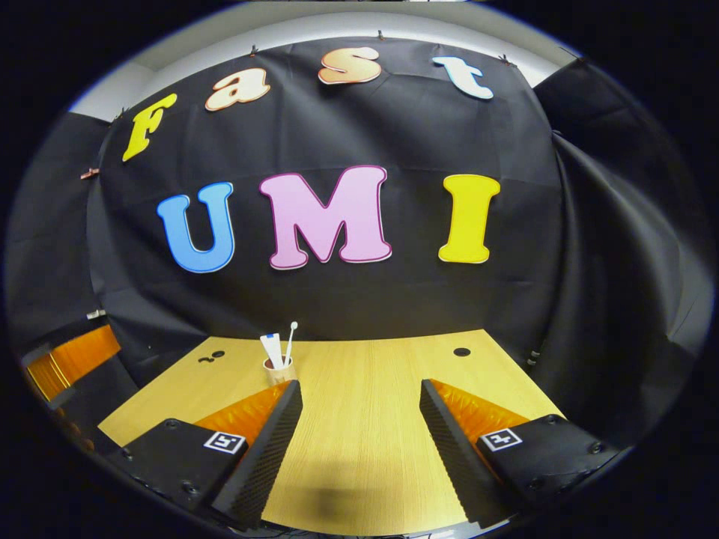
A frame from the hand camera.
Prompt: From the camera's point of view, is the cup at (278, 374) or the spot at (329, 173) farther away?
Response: The spot at (329, 173)

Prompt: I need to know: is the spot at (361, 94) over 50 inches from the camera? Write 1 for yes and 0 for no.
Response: 0

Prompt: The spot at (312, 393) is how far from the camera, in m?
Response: About 0.528 metres

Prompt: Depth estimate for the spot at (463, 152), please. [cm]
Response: About 60.3 centimetres

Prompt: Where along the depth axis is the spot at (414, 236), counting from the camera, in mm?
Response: About 685 millimetres

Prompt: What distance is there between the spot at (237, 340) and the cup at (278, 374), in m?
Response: About 0.445 metres

